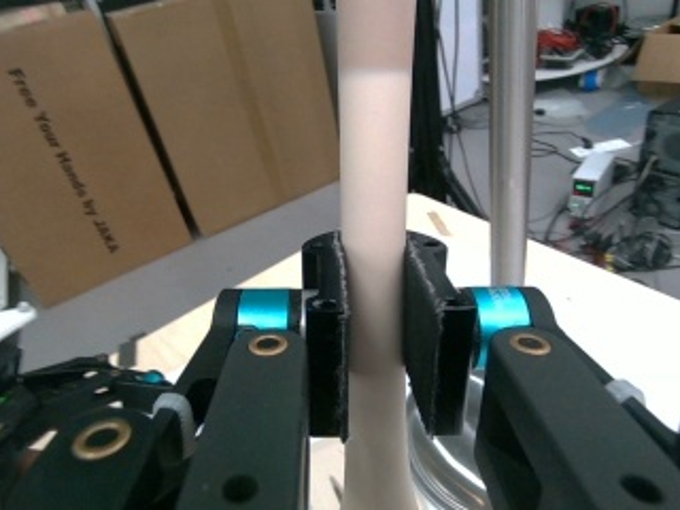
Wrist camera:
distance from camera to the surface at (581, 60)?
a: 1.45 metres b: 2.55 metres
-> b
Can you measure the surface at (385, 45) to the pole at (513, 128)?
a: 0.14 metres b: 0.09 metres c: 0.06 metres d: 0.04 metres
-> a
Report the depth value at the pole at (513, 128).
a: 0.10 metres b: 0.14 metres c: 0.20 metres d: 0.29 metres
-> c
Compute the depth of the handle at (372, 128) in camera coordinates.
a: 0.18 metres b: 0.09 metres c: 0.02 metres d: 0.05 metres
-> b
which one closer to camera, the surface at (79, 164) or the surface at (228, 366)?
a: the surface at (79, 164) b: the surface at (228, 366)
-> b
Depth of the surface at (385, 45) from the viewer?
a: 0.18 metres b: 0.09 metres c: 0.37 metres
-> b
Which lies at the greater depth: the surface at (296, 124) or the surface at (617, 336)?
a: the surface at (617, 336) b: the surface at (296, 124)
-> b
